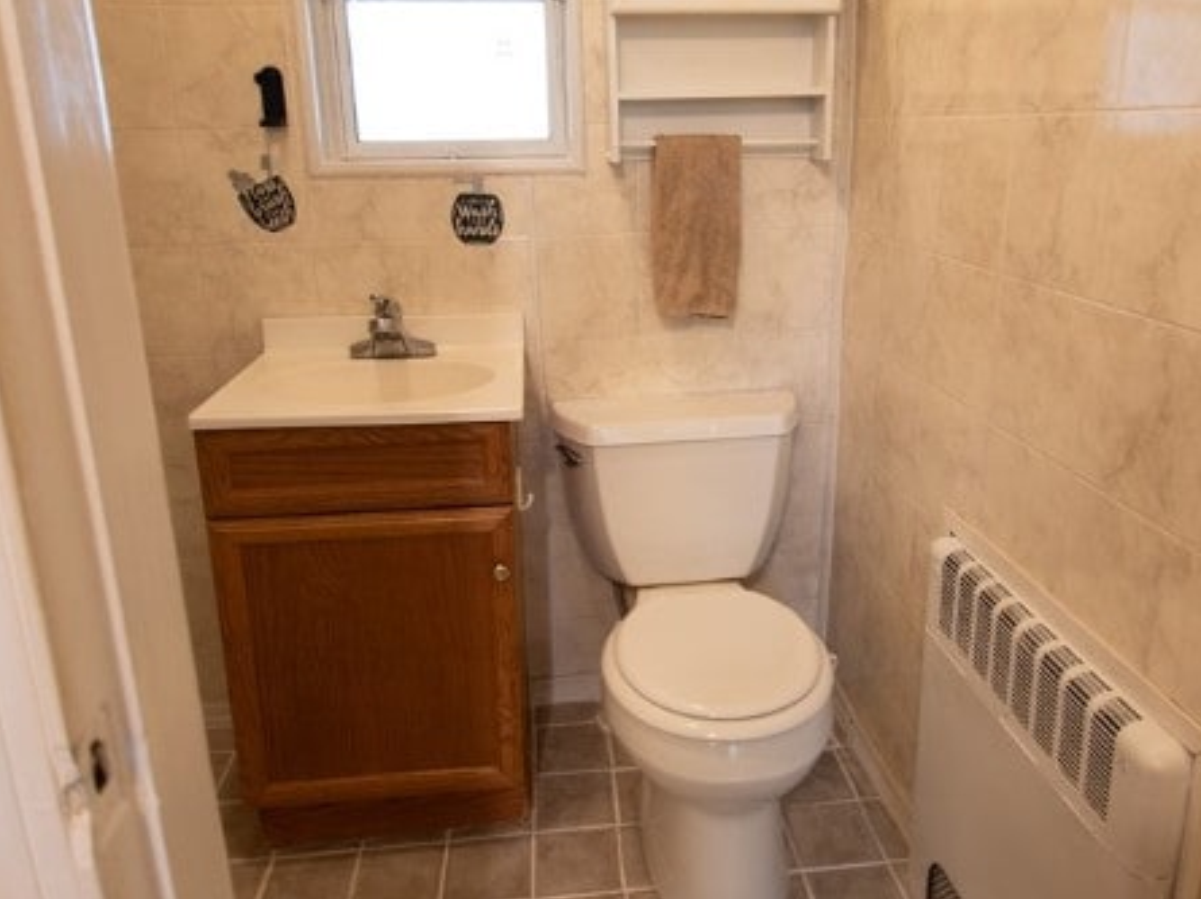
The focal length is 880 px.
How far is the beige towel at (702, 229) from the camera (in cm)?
177.8
